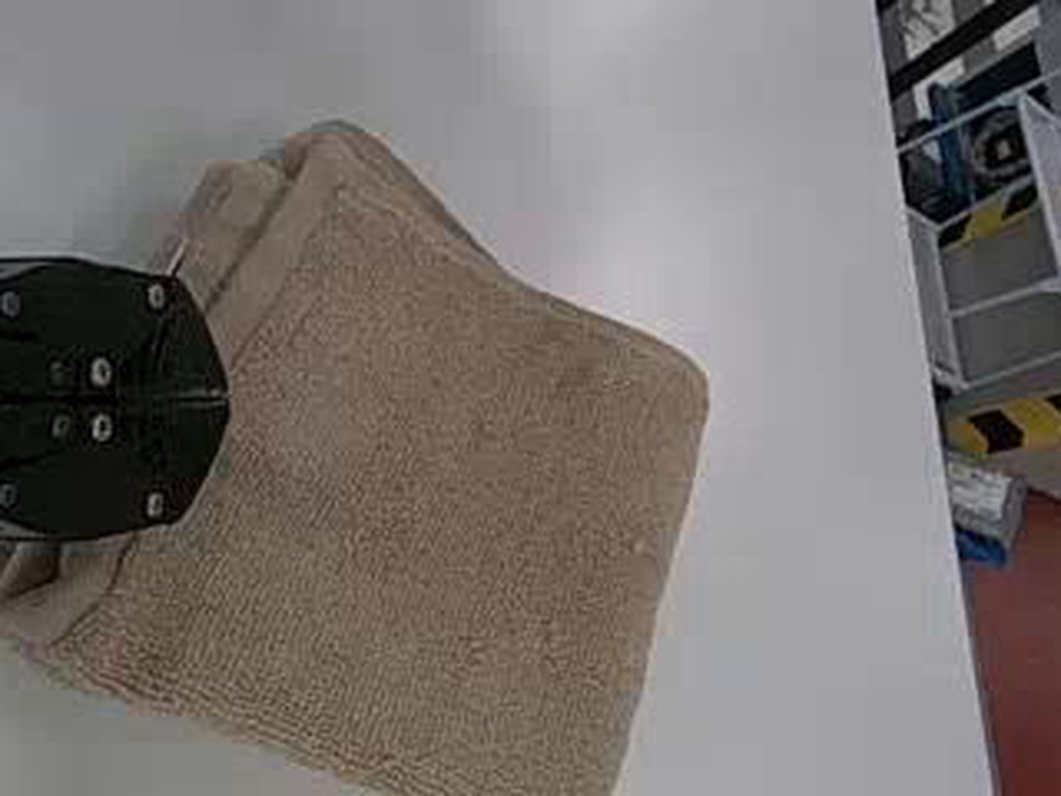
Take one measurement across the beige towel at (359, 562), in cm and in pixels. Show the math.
Physical span ~ 17.4 cm
Endpoints: (252, 741), (526, 286)
Span in the image = sqrt((526 - 252)**2 + (741 - 286)**2) = 531 px
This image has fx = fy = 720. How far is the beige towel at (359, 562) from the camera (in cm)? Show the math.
Depth = focal length * physical span / span in the image = 720 * 17.4 / 531 = 23.6 cm
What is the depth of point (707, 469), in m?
0.338
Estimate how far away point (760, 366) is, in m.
0.382
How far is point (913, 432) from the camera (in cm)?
43.2
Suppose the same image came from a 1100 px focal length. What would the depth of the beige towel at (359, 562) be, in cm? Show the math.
Depth = focal length * physical span / span in the image = 1100 * 17.4 / 531 = 36.0 cm
